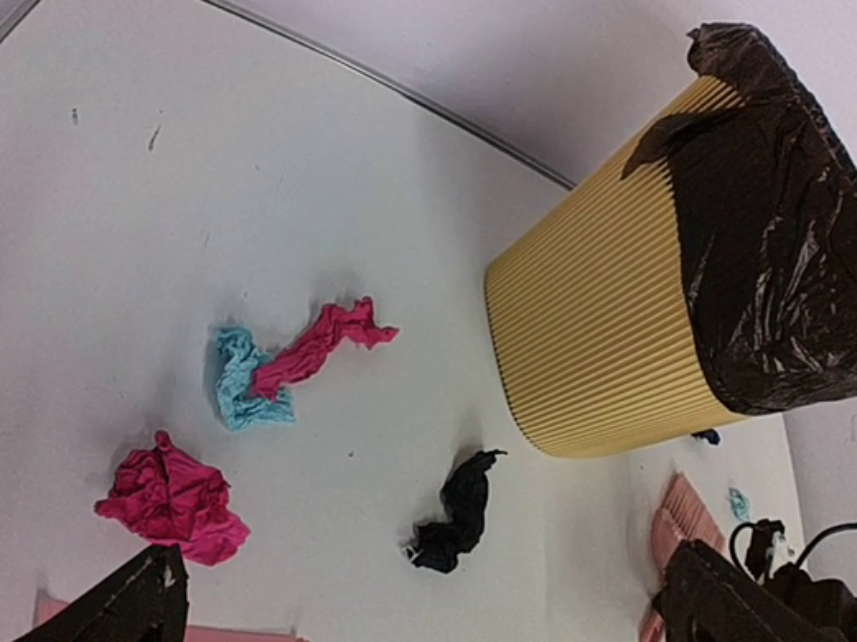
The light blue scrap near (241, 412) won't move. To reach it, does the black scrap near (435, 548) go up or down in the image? up
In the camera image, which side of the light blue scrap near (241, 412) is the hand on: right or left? right
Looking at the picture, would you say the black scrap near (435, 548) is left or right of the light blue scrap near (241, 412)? right
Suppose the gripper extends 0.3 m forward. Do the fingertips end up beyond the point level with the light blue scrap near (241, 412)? yes
